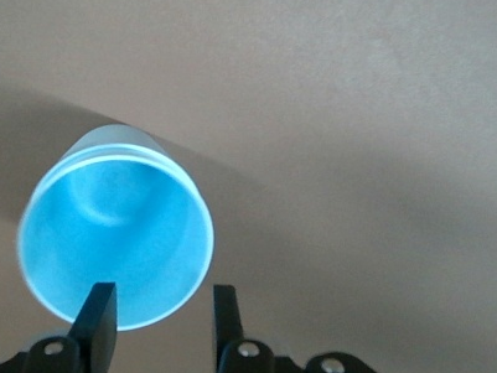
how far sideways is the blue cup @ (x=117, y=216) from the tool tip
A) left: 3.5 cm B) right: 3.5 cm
A
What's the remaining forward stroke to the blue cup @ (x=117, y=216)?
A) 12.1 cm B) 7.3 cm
A
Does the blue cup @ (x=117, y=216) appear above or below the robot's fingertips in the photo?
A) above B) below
A
